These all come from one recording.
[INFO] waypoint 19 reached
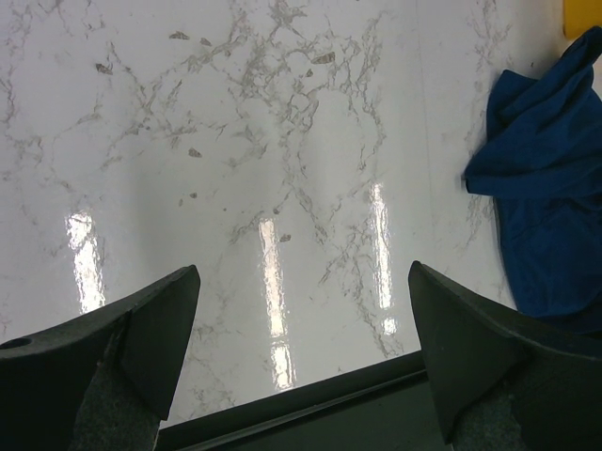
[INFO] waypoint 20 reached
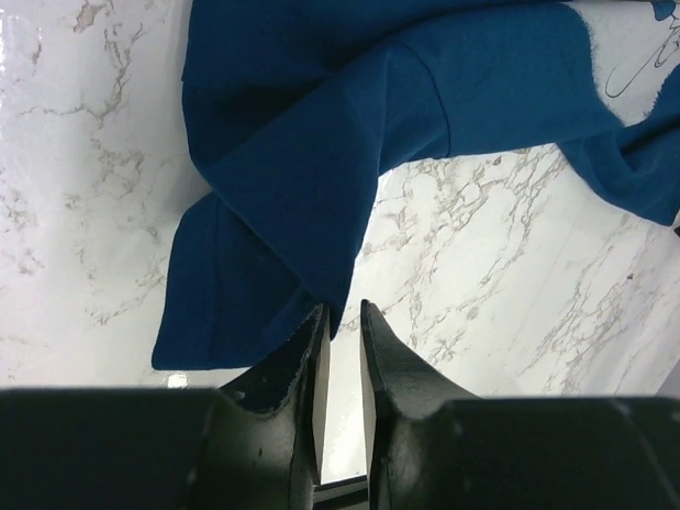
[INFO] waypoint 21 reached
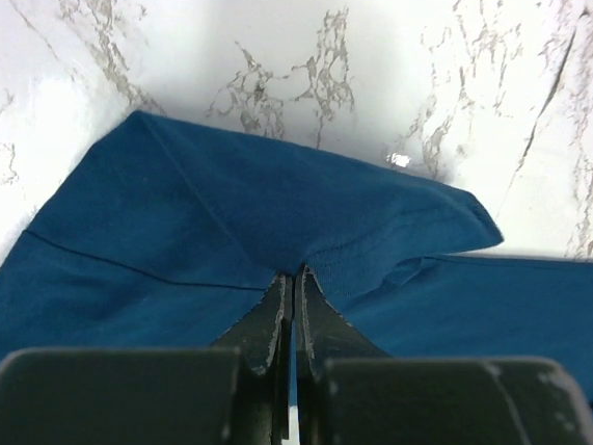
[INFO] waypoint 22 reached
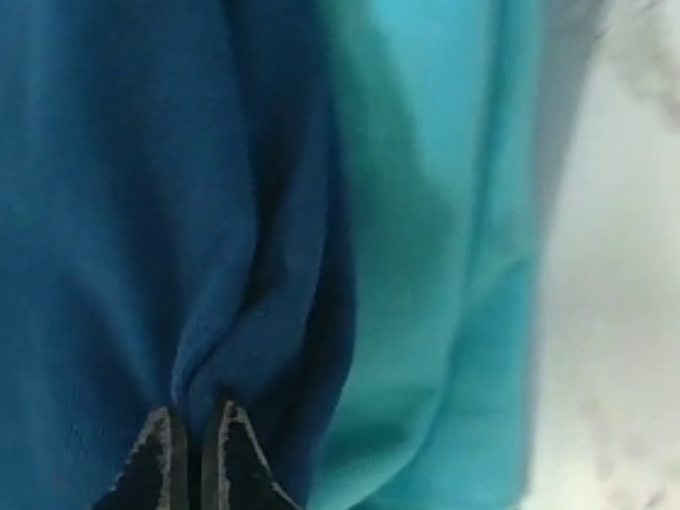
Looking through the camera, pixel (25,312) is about 0.17 m away.
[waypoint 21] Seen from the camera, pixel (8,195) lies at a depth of 0.18 m.
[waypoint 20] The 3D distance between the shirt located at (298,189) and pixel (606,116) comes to 0.23 m.
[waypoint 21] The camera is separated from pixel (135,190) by 0.19 m.
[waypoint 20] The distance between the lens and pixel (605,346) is 0.52 m.
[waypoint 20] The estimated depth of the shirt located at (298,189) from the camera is 0.17 m.
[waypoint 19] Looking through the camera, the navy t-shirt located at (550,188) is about 0.42 m away.
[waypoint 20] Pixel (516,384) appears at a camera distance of 0.44 m.
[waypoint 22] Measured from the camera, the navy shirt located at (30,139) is 0.16 m away.
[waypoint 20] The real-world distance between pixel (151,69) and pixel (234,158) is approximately 0.05 m.
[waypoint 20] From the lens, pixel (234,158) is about 0.18 m away.
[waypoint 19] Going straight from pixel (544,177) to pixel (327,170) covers 0.26 m.
